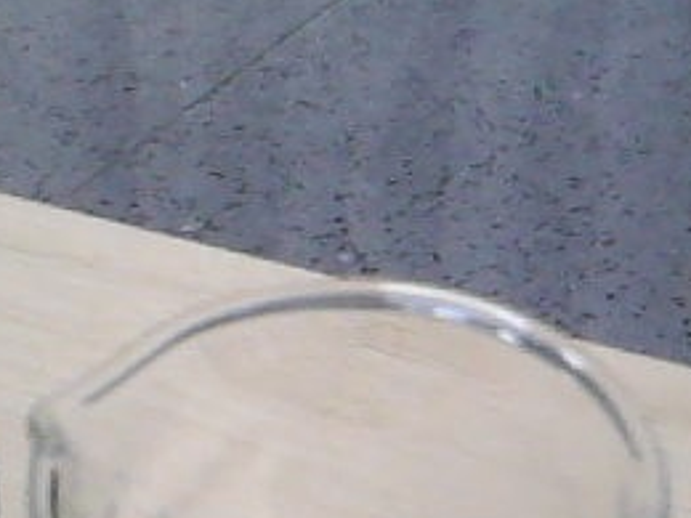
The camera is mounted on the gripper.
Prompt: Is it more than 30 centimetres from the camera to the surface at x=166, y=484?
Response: No.

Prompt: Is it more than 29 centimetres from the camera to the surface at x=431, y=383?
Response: No.

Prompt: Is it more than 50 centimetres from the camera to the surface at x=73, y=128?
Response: No.

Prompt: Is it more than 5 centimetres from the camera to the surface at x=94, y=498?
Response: Yes.

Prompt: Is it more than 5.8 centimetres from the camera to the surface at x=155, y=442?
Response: Yes.

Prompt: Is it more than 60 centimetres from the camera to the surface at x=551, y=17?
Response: No.

